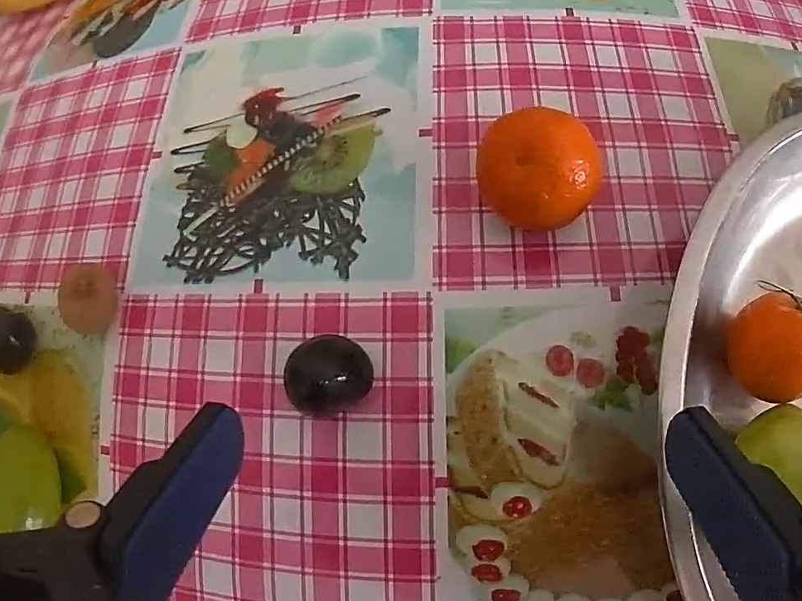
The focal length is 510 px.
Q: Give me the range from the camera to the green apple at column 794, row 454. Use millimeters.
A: Somewhere near 114mm.
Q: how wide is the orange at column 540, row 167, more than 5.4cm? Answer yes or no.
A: no
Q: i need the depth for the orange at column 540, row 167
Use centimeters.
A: Close to 14.6cm.
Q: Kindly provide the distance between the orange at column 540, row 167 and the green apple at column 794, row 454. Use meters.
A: 0.115m or so.
